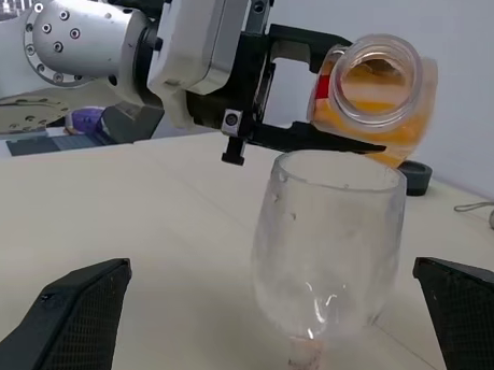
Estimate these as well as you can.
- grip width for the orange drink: 5.9 cm
